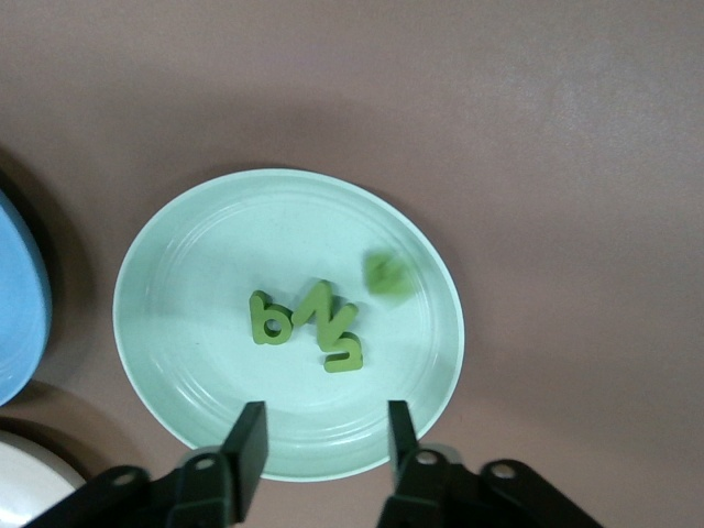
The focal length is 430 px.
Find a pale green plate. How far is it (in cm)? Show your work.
Pixel: (175, 276)
Opposite edges: (126, 256), (454, 390)
Size in pixels = √((454 - 126)² + (390 - 256)²) = 354 px
Real size ≈ 19.5 cm
Depth = focal length · real size / size in pixels = 430 · 19.5 / 354 = 23.7 cm
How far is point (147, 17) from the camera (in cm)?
21.1
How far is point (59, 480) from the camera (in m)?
0.293
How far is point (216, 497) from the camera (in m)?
0.095
